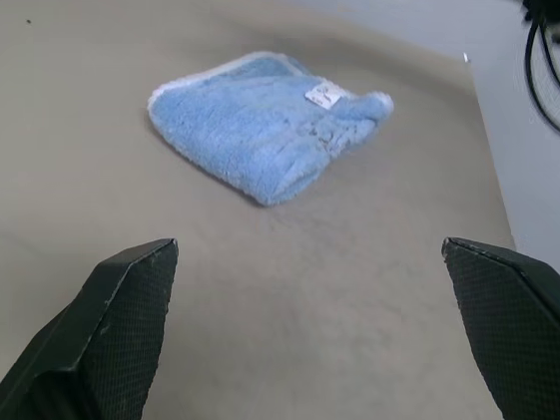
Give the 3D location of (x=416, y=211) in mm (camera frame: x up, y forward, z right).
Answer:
(-2, 282, 97)

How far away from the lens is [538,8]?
0.999ft

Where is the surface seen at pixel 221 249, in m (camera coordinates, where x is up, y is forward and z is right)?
(-0.022, 0.217, -0.032)

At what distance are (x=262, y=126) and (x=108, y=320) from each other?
210 mm

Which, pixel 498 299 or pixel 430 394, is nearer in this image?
pixel 498 299

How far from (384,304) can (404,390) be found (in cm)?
4.8

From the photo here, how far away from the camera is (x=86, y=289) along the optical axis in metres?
0.068

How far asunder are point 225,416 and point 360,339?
7.9cm

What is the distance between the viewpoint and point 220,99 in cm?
27.0

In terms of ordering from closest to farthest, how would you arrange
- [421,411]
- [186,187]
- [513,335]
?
[513,335] < [421,411] < [186,187]

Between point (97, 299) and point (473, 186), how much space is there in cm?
32.3

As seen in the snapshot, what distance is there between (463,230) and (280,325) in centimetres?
16.1

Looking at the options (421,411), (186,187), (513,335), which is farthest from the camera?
(186,187)

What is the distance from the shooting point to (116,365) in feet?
0.216

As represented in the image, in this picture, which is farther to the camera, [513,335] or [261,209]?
[261,209]

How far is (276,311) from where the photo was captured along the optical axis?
198 millimetres

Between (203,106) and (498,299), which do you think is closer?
(498,299)

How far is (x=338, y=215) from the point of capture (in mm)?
260

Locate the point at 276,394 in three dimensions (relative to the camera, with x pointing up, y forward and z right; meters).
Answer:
(-0.080, 0.167, -0.002)

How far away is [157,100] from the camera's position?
0.860 ft

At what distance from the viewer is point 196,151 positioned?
24.9 centimetres

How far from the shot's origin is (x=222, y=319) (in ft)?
0.613
